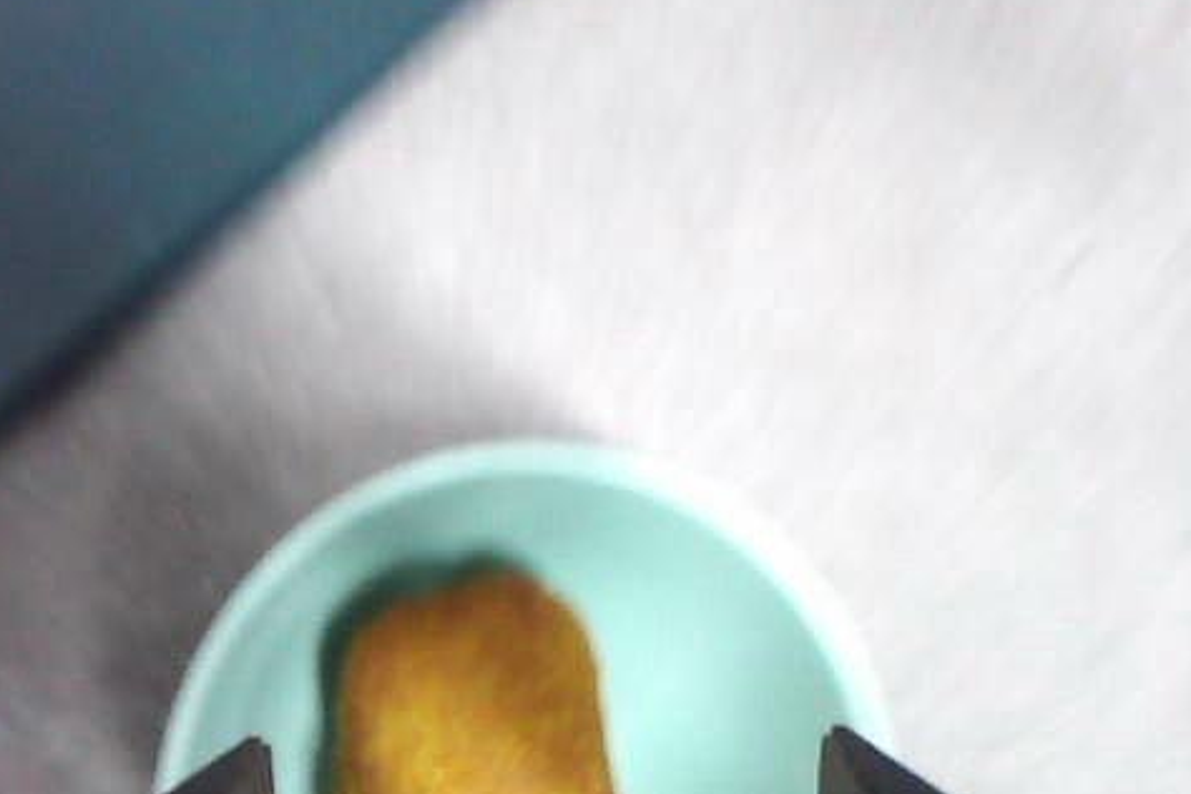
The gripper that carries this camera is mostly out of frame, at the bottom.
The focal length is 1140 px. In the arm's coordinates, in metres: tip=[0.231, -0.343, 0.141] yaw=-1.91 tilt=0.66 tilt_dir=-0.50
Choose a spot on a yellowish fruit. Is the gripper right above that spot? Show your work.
Yellowish fruit: at (473, 765)
Where the gripper would land: (505, 791)
Error right in the picture ≈ -0.006 m
Error up in the picture ≈ 0.004 m
Picture right, in the arm's axes = (cos(yaw), sin(yaw)) = (cos(-1.91), sin(-1.91)) = (-0.333, -0.943)
Picture up, in the arm's axes = (-sin(yaw), cos(yaw)) = (0.943, -0.333)
Move = error right * picture right + error up * picture up = -0.006 * (-0.333, -0.943) + 0.004 * (0.943, -0.333) = (0.006, 0.004) m
Goal = tip + move = (0.231, -0.343) + (0.006, 0.004) = (0.237, -0.339) m
Distance to move = sqrt(0.006^2 + 0.004^2) = 0.007 m
Lined up (within 0.02 m)? 0.007 < 0.02, so yes
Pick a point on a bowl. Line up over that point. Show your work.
Bowl: at (734, 538)
Where the gripper would land: (505, 791)
Error right in the picture ≈ 0.042 m
Error up in the picture ≈ 0.044 m
Picture right, in the arm's axes = (cos(yaw), sin(yaw)) = (cos(-1.91), sin(-1.91)) = (-0.333, -0.943)
Picture up, in the arm's axes = (-sin(yaw), cos(yaw)) = (0.943, -0.333)
Move = error right * picture right + error up * picture up = 0.042 * (-0.333, -0.943) + 0.044 * (0.943, -0.333) = (0.028, -0.054) m
Goal = tip + move = (0.231, -0.343) + (0.028, -0.054) = (0.259, -0.397) m
Distance to move = sqrt(0.028^2 + (-0.054)^2) = 0.061 m
Lined up already (within 0.02 m)? 0.061 >= 0.02, so no
